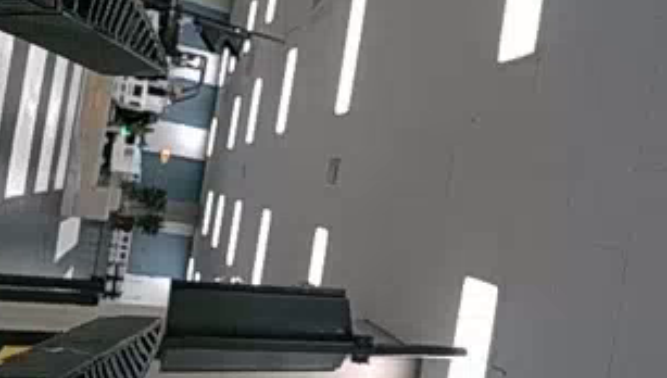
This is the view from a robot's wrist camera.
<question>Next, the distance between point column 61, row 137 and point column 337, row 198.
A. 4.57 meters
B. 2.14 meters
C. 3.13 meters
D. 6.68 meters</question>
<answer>C. 3.13 meters</answer>
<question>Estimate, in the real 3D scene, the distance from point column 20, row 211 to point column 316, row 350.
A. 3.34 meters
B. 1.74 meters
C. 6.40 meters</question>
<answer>A. 3.34 meters</answer>
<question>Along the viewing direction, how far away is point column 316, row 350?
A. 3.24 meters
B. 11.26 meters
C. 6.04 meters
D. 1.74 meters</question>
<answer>D. 1.74 meters</answer>
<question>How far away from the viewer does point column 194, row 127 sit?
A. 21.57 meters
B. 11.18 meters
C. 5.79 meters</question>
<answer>B. 11.18 meters</answer>
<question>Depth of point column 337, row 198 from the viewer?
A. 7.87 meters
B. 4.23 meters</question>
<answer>B. 4.23 meters</answer>
